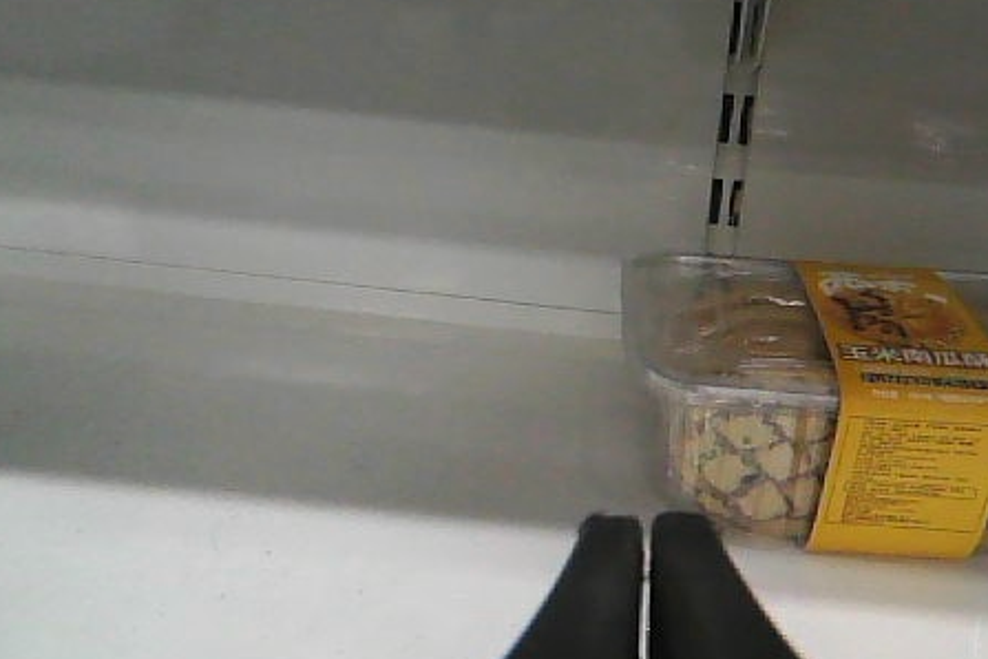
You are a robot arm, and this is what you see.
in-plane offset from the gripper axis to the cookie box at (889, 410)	0.101 m right, then 0.118 m down
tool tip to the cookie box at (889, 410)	0.330 m
